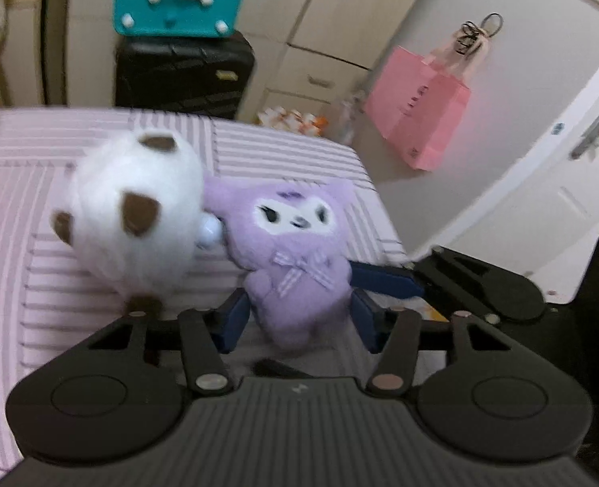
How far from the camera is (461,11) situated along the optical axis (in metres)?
0.588

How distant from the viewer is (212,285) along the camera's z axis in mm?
167

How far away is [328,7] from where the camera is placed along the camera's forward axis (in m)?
0.705

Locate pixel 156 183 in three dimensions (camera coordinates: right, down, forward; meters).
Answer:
(-0.059, -0.024, 0.111)

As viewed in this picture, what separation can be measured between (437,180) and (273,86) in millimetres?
632

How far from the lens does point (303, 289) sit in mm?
148

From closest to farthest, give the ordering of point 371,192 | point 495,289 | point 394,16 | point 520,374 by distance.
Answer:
point 520,374, point 495,289, point 371,192, point 394,16

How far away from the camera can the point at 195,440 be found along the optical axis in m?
0.041

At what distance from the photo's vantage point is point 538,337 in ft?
0.364

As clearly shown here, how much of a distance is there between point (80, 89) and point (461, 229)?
4.041ft

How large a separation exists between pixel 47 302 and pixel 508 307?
0.247 m

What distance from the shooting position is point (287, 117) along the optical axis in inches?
41.27

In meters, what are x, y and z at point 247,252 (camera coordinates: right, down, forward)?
(-0.027, 0.005, 0.156)

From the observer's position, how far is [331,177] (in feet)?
0.884

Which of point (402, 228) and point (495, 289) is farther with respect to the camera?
point (402, 228)

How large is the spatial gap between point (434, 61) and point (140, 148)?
85.3 centimetres

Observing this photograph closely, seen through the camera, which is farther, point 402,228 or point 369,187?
point 402,228

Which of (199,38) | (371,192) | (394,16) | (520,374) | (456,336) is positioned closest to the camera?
(520,374)

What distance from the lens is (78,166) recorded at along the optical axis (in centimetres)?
11.0

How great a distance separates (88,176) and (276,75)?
0.963 meters

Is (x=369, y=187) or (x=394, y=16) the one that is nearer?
(x=369, y=187)

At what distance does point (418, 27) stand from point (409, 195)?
58.0 centimetres

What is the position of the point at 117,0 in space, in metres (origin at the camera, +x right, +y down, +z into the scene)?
(-0.394, -0.513, 0.386)
